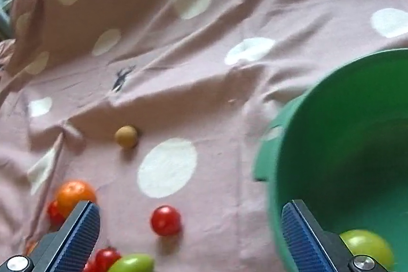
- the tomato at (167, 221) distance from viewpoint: 24.4 centimetres
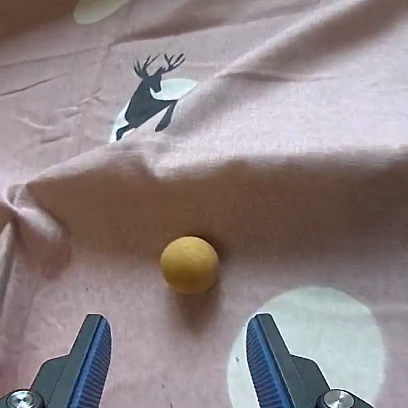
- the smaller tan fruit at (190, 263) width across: 2.6 centimetres
